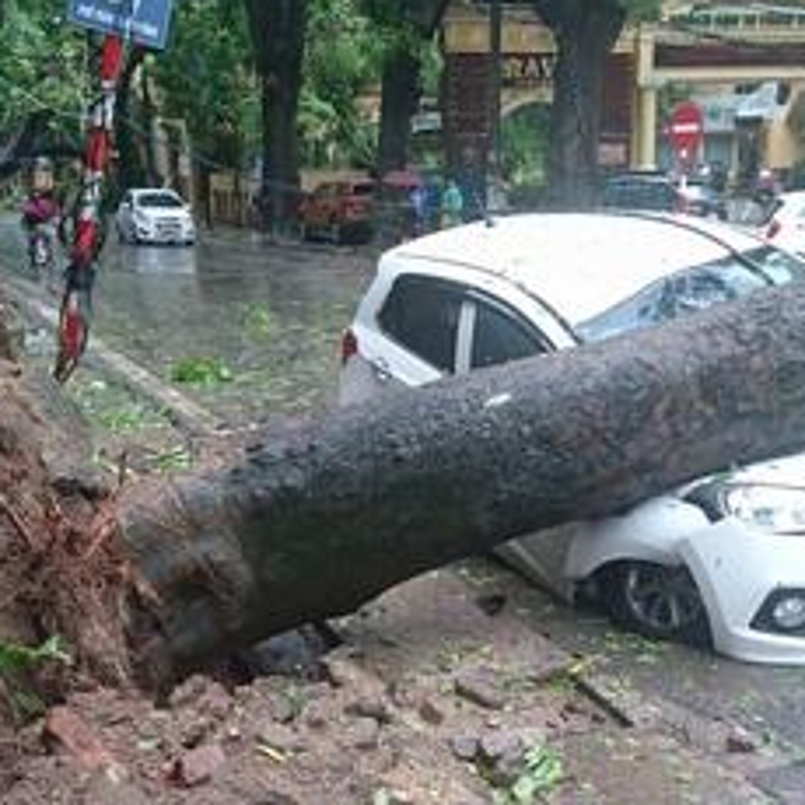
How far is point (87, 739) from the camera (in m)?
4.34
